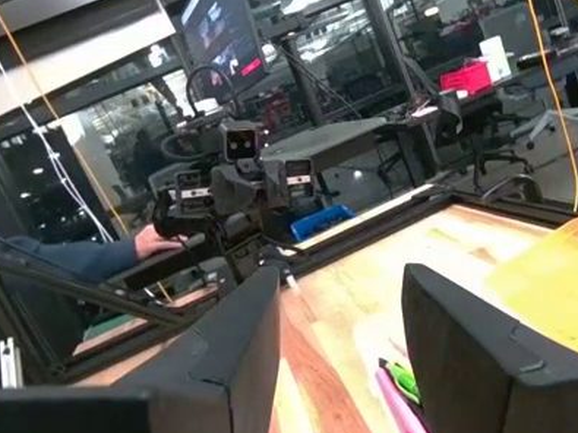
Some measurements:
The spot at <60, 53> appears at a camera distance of 3.34 m.
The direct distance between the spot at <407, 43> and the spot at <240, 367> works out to 3.97 m.
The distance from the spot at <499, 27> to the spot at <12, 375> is 3.76 m.
